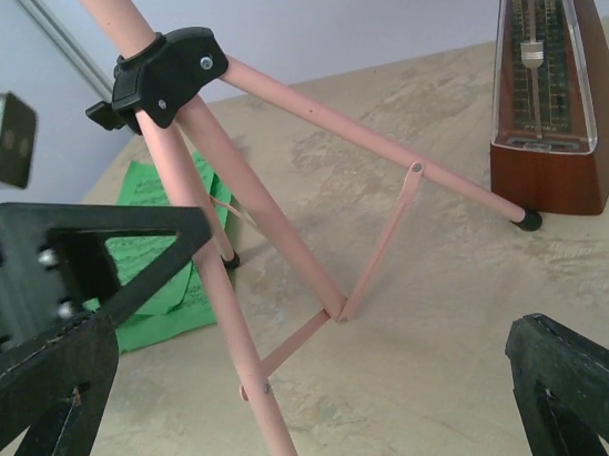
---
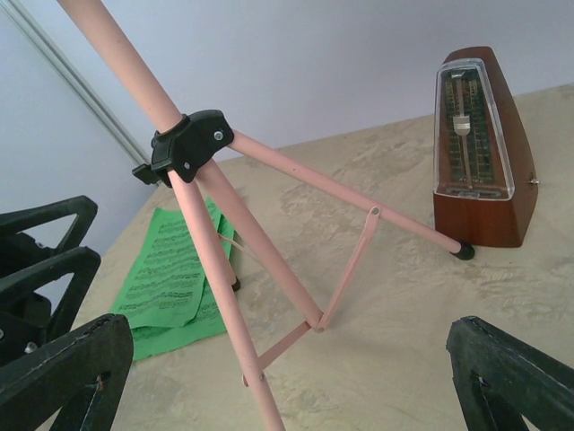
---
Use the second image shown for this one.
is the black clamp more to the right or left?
Left.
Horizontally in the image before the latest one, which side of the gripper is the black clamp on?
Left.
